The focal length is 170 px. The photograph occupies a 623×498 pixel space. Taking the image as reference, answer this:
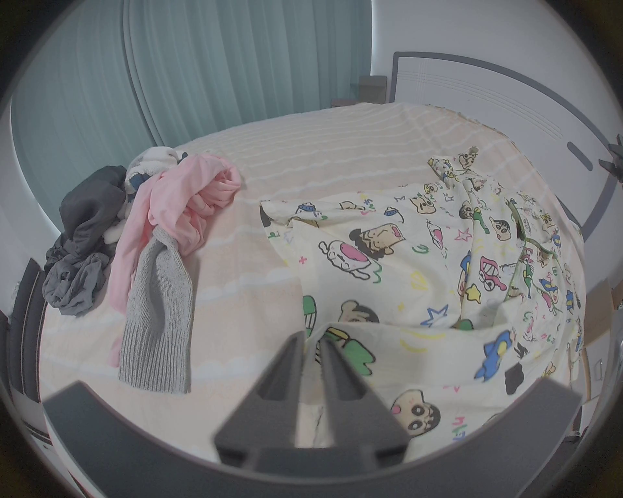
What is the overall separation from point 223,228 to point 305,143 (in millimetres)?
356

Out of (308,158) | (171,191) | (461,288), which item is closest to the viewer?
(461,288)

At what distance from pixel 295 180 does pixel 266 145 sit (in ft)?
0.881

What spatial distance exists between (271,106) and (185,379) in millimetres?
1455

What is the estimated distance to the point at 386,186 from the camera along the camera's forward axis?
264 millimetres

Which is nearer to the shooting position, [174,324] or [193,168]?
[174,324]

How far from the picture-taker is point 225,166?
0.902ft

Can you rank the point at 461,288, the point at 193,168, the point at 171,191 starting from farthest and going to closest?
1. the point at 193,168
2. the point at 171,191
3. the point at 461,288

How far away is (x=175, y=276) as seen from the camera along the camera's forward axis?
0.153 metres

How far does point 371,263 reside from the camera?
0.486 ft

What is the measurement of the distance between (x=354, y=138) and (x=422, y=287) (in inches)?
18.63

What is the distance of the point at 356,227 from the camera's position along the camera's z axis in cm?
18.4

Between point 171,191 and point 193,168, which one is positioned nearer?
point 171,191

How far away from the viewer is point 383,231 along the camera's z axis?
166mm

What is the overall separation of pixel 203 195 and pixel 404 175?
0.355 m

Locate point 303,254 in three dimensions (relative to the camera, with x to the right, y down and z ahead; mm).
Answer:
(-8, 5, 169)

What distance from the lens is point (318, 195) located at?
25.8cm

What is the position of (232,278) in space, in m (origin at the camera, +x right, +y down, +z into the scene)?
(-0.084, 0.032, 0.170)

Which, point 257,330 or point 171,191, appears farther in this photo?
point 171,191

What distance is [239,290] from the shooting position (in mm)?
160

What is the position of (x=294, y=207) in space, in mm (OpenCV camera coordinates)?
(-19, -48, 192)

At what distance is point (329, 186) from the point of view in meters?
0.273

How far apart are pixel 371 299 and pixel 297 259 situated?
81 millimetres
